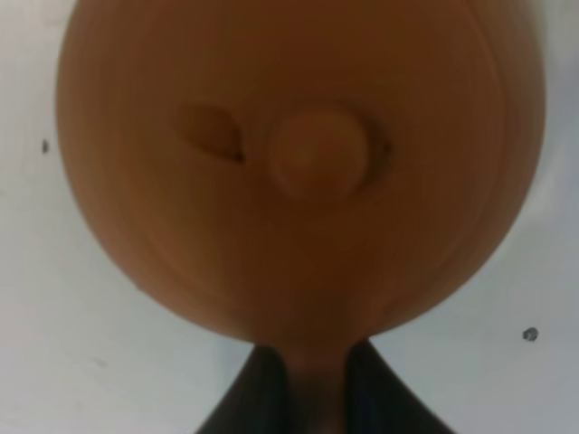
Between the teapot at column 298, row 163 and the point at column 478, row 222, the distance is 0.052 metres.
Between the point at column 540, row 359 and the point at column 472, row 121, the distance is 0.083 metres.
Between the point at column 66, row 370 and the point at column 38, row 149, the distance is 0.067 metres.
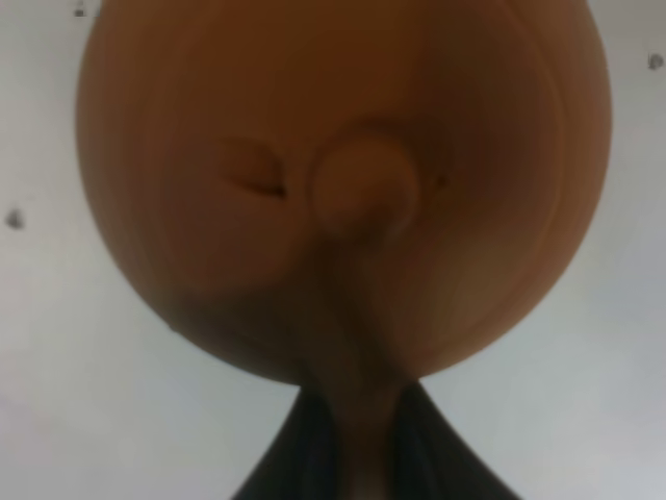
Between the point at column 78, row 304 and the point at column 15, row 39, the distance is 0.075 metres.
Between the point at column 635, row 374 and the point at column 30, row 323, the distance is 0.193 metres.
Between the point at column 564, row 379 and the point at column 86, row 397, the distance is 0.153 metres.
